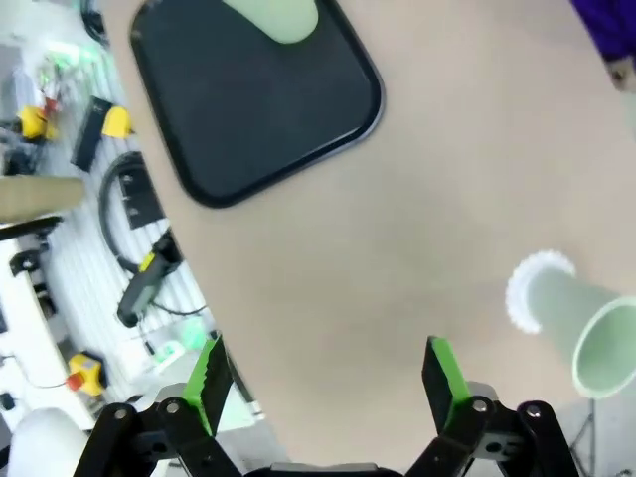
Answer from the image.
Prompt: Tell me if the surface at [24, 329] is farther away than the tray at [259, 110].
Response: yes

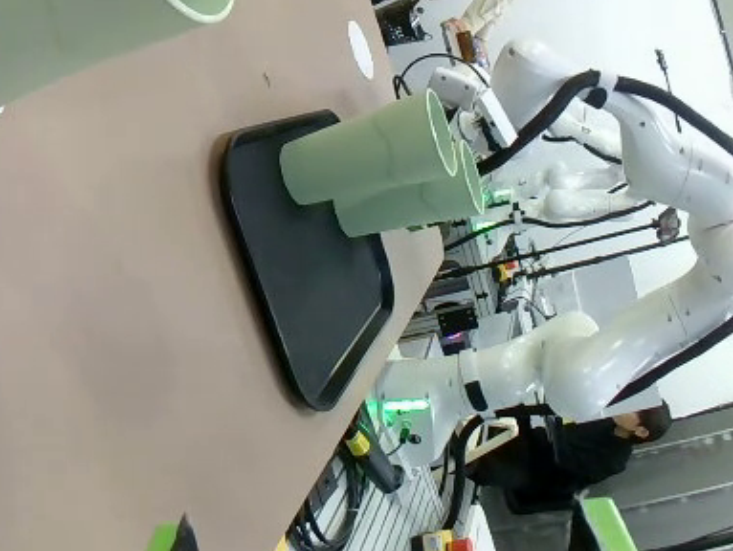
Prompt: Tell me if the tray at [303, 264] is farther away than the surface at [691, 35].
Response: no

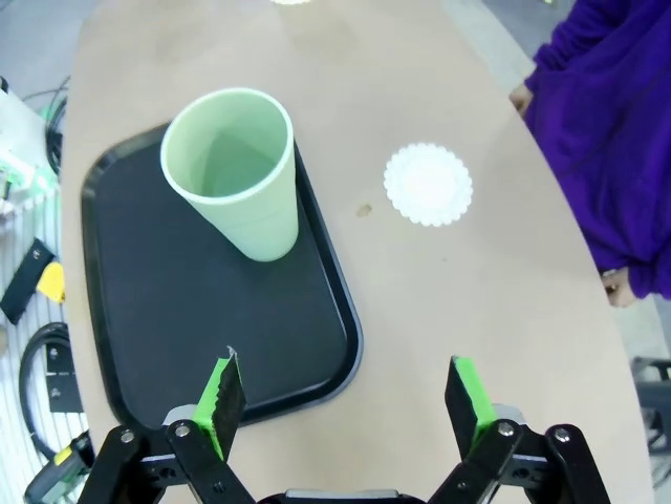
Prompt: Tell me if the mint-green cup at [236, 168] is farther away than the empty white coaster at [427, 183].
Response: no

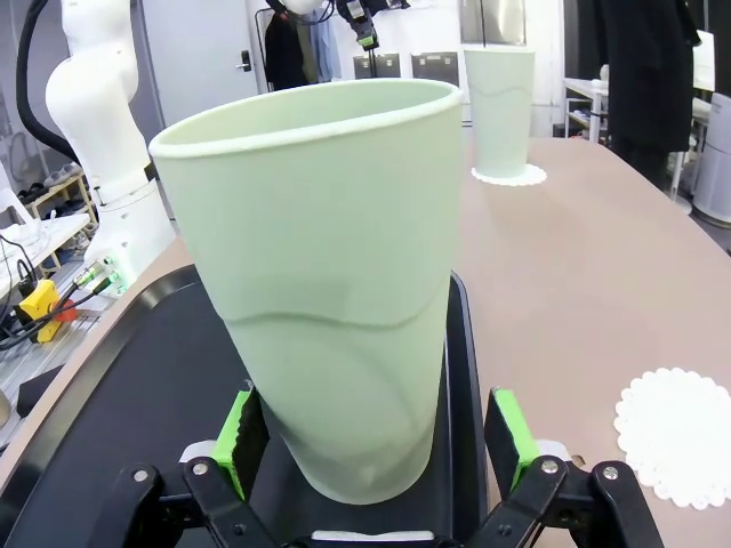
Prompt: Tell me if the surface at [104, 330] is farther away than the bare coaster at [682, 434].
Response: yes

